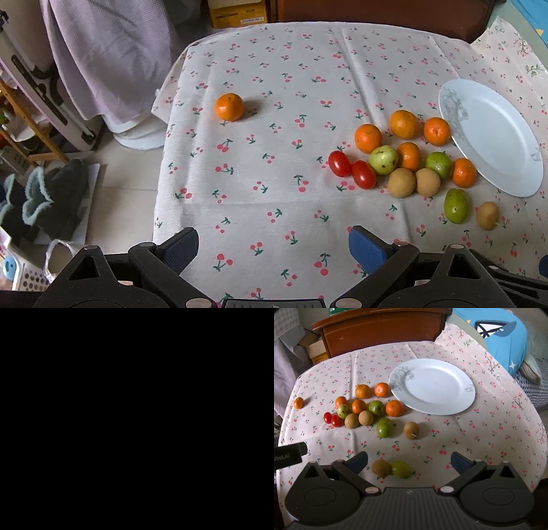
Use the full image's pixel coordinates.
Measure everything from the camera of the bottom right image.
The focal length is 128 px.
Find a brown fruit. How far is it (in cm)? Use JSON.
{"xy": [381, 468], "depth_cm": 16.9}
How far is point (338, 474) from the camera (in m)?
0.071
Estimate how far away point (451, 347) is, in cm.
37.8
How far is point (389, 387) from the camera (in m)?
0.259
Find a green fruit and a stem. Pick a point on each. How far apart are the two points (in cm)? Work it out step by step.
Green fruit: pixel (384, 427), depth ≈ 20.5 cm
Stem: pixel (414, 435), depth ≈ 19.7 cm
Difference in the image plane ≈ 4.9 cm
Depth difference = 20.5 - 19.7 = 0.8 cm
Total distance = sqrt(difference in the image plane^2 + depth difference^2) = sqrt(4.9^2 + 0.8^2) = 5.0 cm
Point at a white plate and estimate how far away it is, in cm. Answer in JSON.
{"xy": [432, 386], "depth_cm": 28.9}
